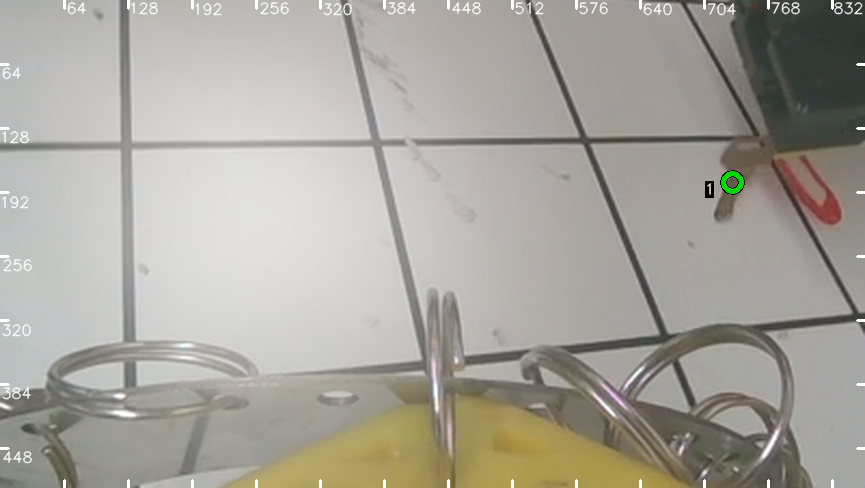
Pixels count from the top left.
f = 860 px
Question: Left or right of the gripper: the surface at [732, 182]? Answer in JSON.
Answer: {"value": "right"}

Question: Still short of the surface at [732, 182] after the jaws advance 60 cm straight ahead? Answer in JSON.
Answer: {"value": false}

